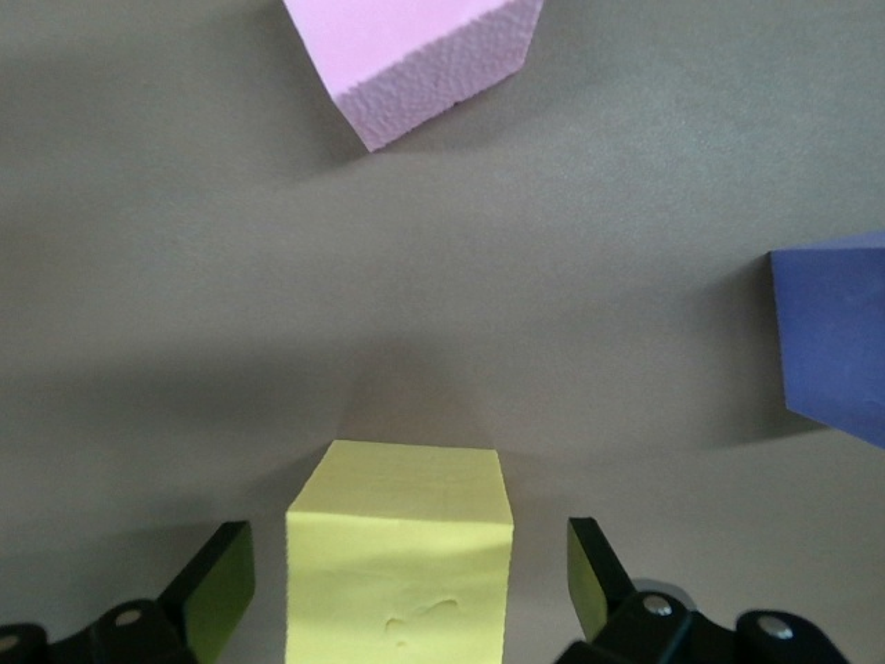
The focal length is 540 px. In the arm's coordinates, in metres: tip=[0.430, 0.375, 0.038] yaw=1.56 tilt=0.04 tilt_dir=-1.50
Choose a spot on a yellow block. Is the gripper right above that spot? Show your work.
Yellow block: pixel (401, 529)
Where the gripper would land: (410, 529)
Gap right in the picture ≈ 0.000 m
Gap up in the picture ≈ 0.009 m
Picture right, in the arm's axes = (cos(yaw), sin(yaw)) = (cos(1.56), sin(1.56)) = (0.011, 1.000)
Picture up, in the arm's axes = (-sin(yaw), cos(yaw)) = (-1.000, 0.011)
Move = gap right × picture right + gap up × picture up = 0.000 × (0.011, 1.000) + 0.009 × (-1.000, 0.011) = (-0.009, 0.000) m
Goal = tip + move = (0.430, 0.375) + (-0.009, 0.000) = (0.421, 0.375) m
Distance to move = √((-0.009)² + 0.000²) = 0.009 m
Lined up (within 0.02 m)? 0.009 < 0.02, so yes
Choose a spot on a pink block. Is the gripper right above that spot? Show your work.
Pink block: pixel (394, 61)
Where the gripper would land: (410, 529)
Gap right in the picture ≈ 0.002 m
Gap up in the picture ≈ 0.128 m
Picture right, in the arm's axes = (cos(yaw), sin(yaw)) = (cos(1.56), sin(1.56)) = (0.011, 1.000)
Picture up, in the arm's axes = (-sin(yaw), cos(yaw)) = (-1.000, 0.011)
Move = gap right × picture right + gap up × picture up = 0.002 × (0.011, 1.000) + 0.128 × (-1.000, 0.011) = (-0.128, 0.003) m
Goal = tip + move = (0.430, 0.375) + (-0.128, 0.003) = (0.302, 0.378) m
Distance to move = √((-0.128)² + 0.003²) = 0.128 m
Lined up (within 0.02 m)? 0.128 ≥ 0.02, so no
